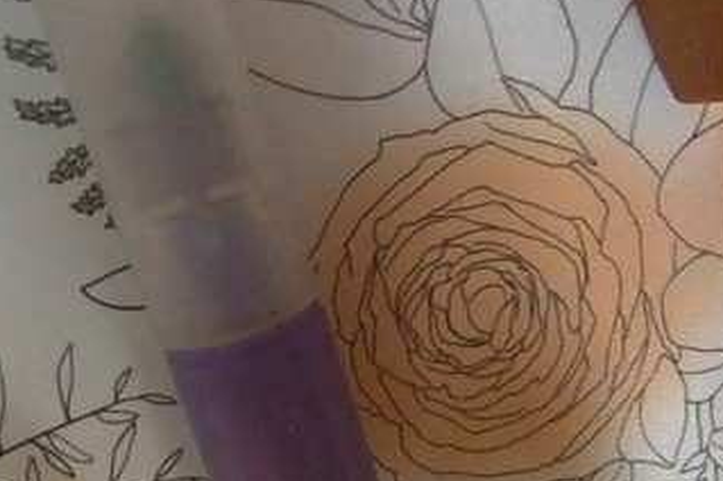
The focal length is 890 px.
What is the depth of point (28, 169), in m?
0.08
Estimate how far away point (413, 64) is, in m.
0.08
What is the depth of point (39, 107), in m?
0.08
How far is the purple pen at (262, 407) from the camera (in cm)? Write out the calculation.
True span ~ 1.5 cm
Opposite edges: (190, 433), (346, 377)
Apparent span = sqrt((346 - 190)**2 + (433 - 377)**2) = 166 px
Distance from the camera = focal length * true span / apparent span = 890 * 1.5 / 166 = 8.0 cm
